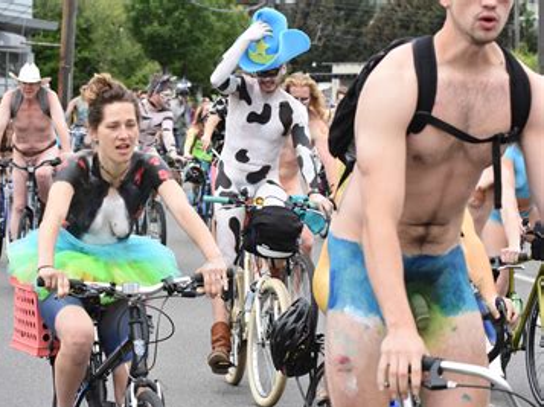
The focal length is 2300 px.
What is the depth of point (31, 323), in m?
9.44
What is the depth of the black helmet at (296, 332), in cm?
830.4
